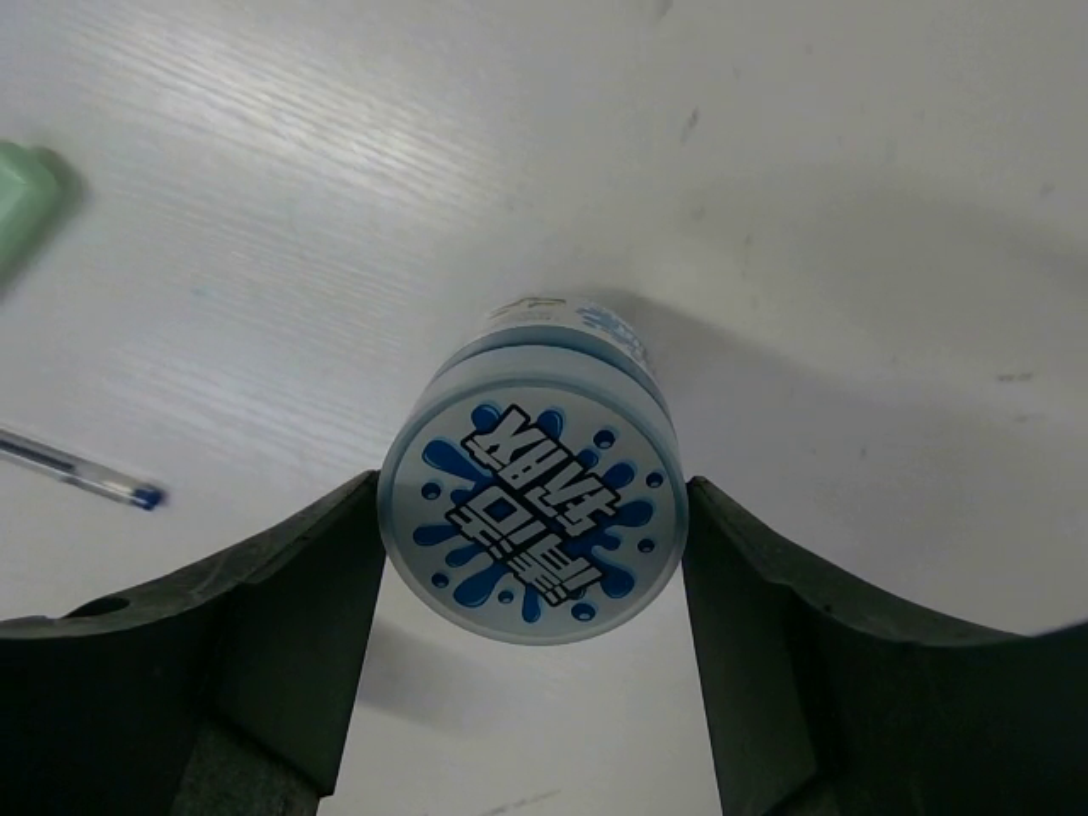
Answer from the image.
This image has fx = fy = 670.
I need the width of the splash-print lid. I need it in cm.
Answer:
6.1 centimetres
